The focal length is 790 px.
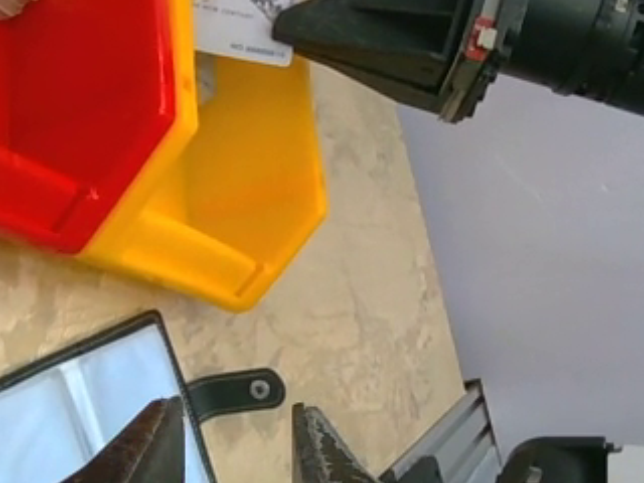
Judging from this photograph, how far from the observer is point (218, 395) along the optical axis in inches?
14.83

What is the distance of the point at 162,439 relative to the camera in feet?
0.384

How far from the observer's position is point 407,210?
2.468ft

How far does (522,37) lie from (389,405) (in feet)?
1.089

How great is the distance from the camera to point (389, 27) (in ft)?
1.168

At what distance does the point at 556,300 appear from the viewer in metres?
0.773

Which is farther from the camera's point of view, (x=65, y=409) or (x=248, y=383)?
(x=248, y=383)

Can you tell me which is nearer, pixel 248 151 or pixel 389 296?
pixel 248 151

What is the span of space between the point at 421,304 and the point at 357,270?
0.140 meters

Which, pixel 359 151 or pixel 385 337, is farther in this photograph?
pixel 359 151

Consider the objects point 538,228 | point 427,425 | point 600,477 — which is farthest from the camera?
point 538,228

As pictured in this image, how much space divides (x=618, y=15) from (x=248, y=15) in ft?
0.526

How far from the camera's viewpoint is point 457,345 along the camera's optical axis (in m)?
0.811

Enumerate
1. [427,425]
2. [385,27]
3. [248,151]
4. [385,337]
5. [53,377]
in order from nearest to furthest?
[53,377]
[385,27]
[248,151]
[385,337]
[427,425]

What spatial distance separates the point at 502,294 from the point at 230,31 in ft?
1.666

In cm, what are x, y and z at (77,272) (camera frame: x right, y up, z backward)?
(-10.4, -1.3, -32.7)

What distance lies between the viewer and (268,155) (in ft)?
1.295

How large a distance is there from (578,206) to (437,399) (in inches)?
9.02

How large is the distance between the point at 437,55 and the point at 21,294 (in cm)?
19.5

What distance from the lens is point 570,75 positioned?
1.173ft

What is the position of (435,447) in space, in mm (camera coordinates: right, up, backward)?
(96, -174, -659)

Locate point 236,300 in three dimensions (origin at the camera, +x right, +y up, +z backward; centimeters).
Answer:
(-4.1, -2.9, -37.3)

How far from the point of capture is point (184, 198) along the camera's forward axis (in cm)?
40.8
